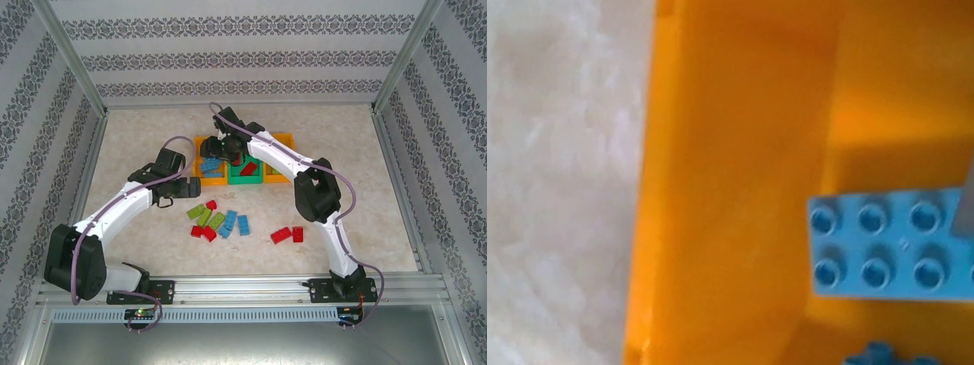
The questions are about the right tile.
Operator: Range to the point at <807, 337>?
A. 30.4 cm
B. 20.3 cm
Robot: B
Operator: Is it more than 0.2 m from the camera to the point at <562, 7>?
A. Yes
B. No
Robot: A
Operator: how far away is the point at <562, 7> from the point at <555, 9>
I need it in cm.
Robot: 0.5 cm
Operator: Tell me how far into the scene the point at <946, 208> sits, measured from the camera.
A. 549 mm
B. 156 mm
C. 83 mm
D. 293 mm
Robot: B
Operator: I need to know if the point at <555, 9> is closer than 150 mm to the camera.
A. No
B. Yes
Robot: A
